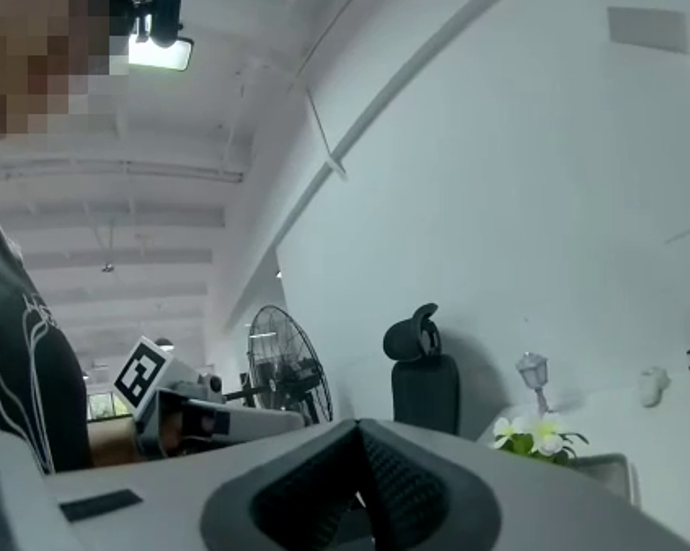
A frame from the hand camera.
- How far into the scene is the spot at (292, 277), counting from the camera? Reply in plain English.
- Estimated at 186.9cm.
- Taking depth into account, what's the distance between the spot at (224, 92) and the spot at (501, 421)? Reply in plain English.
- Approximately 283.7cm.
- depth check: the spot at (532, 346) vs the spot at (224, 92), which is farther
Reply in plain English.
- The spot at (224, 92) is farther.
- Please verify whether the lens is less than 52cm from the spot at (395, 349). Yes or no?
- No.
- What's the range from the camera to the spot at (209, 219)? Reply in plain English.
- Somewhere near 342.2cm.
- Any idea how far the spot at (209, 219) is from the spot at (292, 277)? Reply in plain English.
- approx 239.1cm
